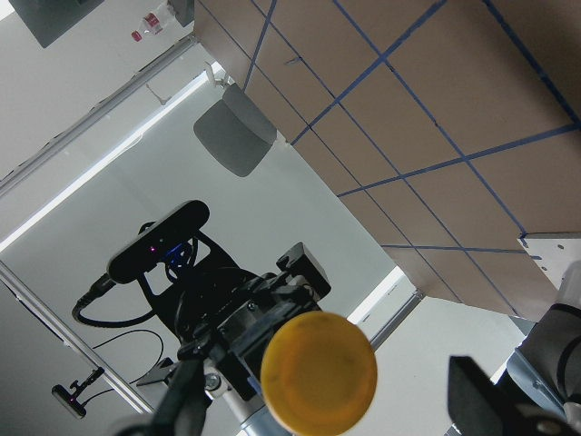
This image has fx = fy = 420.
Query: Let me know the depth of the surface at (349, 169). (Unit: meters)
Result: approximately 1.220 meters
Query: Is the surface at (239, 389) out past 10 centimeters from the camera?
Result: yep
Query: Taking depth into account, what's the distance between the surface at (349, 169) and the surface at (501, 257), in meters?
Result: approximately 0.471 meters
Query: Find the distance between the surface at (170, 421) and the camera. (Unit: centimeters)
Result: approximately 11.0 centimeters
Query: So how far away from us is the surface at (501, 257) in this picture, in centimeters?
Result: approximately 94.1 centimeters
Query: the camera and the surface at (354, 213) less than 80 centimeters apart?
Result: nope
